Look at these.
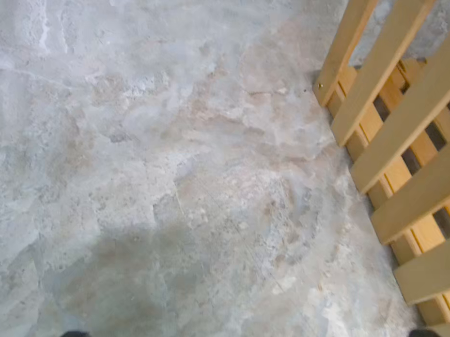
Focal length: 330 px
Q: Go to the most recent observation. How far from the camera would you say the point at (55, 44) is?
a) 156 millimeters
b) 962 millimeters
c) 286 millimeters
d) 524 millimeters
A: c) 286 millimeters
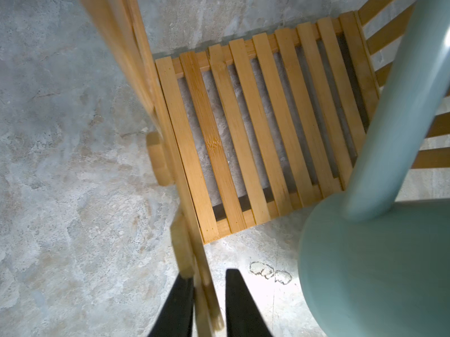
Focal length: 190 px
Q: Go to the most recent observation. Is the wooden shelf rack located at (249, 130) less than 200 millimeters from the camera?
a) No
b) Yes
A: a) No
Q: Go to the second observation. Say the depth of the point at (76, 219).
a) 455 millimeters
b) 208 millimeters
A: b) 208 millimeters
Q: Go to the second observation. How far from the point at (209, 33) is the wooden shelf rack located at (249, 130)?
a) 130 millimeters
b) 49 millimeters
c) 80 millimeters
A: a) 130 millimeters
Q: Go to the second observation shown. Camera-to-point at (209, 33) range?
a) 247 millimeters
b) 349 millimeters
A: a) 247 millimeters
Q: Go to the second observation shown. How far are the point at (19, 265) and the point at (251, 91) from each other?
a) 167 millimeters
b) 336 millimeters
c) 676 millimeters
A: b) 336 millimeters
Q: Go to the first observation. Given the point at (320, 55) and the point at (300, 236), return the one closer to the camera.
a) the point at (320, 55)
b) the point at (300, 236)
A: b) the point at (300, 236)
